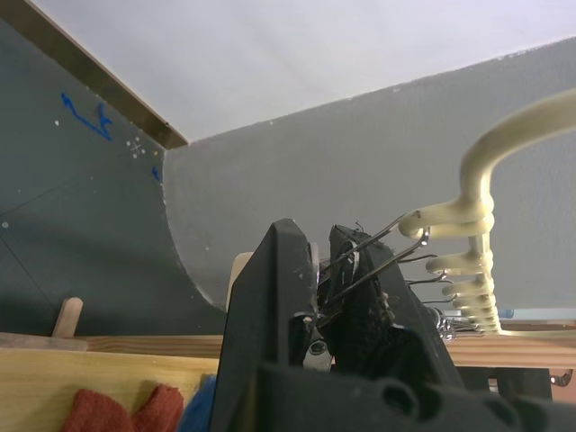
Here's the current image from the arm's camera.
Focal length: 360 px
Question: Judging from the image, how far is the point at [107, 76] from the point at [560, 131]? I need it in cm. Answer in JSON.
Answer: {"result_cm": 94.3}

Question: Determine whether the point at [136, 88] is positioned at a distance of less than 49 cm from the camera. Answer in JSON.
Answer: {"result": false}

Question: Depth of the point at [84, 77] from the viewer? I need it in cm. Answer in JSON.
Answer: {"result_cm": 84.0}

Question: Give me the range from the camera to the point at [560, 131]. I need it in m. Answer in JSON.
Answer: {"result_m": 0.080}

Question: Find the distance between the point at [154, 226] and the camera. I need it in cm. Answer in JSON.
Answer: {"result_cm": 99.2}

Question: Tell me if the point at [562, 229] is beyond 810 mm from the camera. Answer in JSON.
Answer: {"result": false}

